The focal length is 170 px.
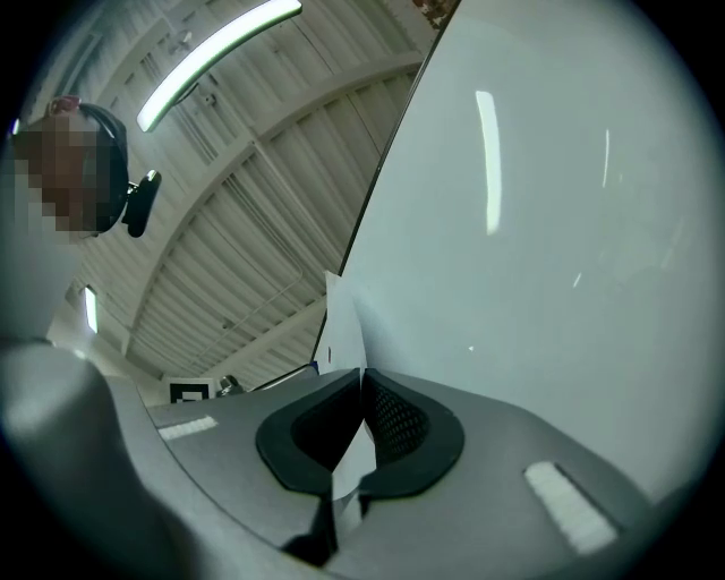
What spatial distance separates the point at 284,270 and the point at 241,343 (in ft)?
4.251

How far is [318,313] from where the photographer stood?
172.4cm

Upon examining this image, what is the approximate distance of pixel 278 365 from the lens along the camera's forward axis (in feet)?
7.362

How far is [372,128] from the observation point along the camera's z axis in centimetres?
100.9

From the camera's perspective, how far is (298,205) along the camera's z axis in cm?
123.2

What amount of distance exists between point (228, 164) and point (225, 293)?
4.016 ft

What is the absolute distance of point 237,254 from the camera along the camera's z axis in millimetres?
1296

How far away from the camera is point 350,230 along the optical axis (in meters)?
1.466

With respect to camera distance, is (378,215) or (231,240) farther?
(231,240)

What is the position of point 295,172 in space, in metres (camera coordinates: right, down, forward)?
(-0.533, -0.855, 1.089)

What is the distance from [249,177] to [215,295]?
121.7cm

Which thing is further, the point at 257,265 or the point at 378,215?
the point at 257,265

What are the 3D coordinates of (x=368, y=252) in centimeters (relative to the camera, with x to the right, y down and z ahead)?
(0.3, -4.6, 22.1)

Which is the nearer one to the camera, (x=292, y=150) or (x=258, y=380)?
(x=292, y=150)

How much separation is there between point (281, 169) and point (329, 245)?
0.731 m

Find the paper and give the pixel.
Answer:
[343, 323]

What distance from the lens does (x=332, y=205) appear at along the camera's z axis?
1303 mm

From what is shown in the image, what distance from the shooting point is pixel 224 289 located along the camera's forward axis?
56.40 inches
